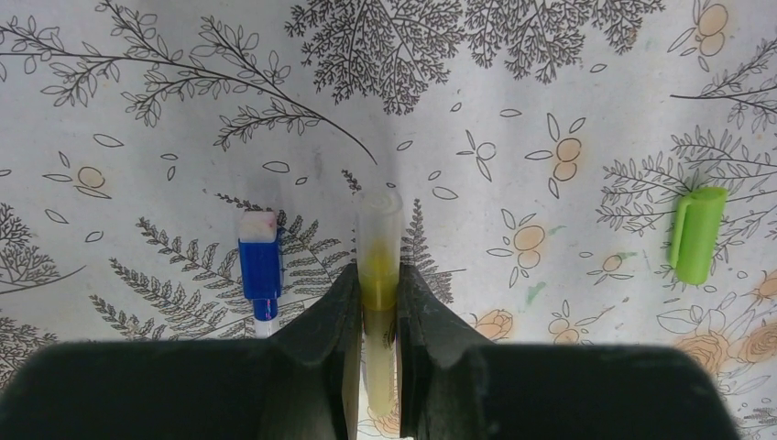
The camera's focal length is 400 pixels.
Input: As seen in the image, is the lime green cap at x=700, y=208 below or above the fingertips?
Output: above
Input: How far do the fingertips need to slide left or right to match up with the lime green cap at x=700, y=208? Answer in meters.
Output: 0.123 meters right
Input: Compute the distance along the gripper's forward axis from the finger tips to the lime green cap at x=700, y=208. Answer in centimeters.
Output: 2.1 centimeters
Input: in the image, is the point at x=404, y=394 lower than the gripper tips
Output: yes
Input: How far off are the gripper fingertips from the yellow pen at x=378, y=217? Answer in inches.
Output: 0.9 inches
